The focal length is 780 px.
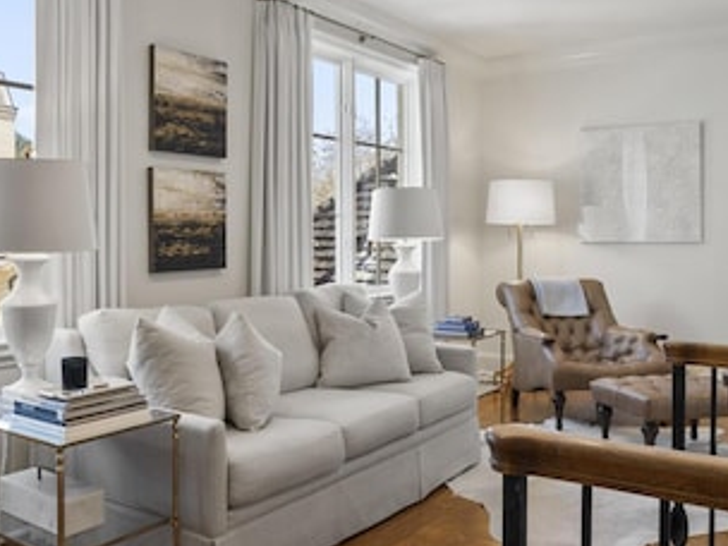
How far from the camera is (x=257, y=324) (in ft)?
12.0

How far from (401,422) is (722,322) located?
11.2ft

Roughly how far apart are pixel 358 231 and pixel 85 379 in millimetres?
3029

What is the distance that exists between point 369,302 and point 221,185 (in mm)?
1014

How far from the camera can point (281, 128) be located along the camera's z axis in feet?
13.8

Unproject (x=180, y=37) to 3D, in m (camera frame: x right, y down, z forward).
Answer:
(-0.91, -1.16, 3.71)

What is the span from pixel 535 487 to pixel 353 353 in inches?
41.7

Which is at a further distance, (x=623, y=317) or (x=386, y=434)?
(x=623, y=317)

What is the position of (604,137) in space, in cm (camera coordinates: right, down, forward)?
(185, -106, 620)

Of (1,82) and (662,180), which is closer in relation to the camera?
(1,82)

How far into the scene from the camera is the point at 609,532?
3351mm

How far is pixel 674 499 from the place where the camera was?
118 centimetres

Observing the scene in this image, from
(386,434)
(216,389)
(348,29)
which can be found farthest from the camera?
(348,29)

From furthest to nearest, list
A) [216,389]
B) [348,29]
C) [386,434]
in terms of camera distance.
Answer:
[348,29] → [386,434] → [216,389]

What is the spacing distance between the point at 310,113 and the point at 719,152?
3148 millimetres

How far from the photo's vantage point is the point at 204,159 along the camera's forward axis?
386 cm

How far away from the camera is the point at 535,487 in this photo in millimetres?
3859

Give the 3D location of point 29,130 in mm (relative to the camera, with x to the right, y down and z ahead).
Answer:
(-1419, -605, 3162)

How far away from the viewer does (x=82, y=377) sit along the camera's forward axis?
252cm

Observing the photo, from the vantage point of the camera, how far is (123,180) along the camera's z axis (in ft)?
11.3

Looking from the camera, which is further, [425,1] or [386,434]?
[425,1]

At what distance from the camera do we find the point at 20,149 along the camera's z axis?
3126 millimetres

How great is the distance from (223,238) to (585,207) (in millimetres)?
3393
